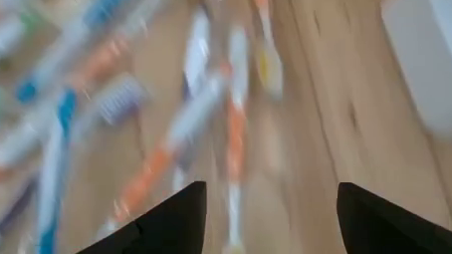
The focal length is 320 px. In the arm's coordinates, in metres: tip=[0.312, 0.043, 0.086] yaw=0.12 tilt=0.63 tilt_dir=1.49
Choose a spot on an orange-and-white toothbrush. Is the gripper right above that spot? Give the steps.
Orange-and-white toothbrush: at (234, 253)
Where the gripper would land: (236, 208)
Offset right in the picture ≈ 0.000 m
Offset up in the picture ≈ -0.026 m
Picture right, in the arm's axes = (cos(yaw), sin(yaw)) = (cos(0.12), sin(0.12)) = (0.993, 0.120)
Picture up, in the arm's axes = (-sin(yaw), cos(yaw)) = (-0.120, 0.993)
Move = offset right × picture right + offset up × picture up = 0.000 × (0.993, 0.120) + (-0.026) × (-0.120, 0.993) = (0.003, -0.026) m
Target = tip + move = (0.312, 0.043) + (0.003, -0.026) = (0.315, 0.017) m
Length of the move = √(0.003² + (-0.026)²) = 0.026 m
Lined up (within 0.02 m)? 0.026 ≥ 0.02, so no
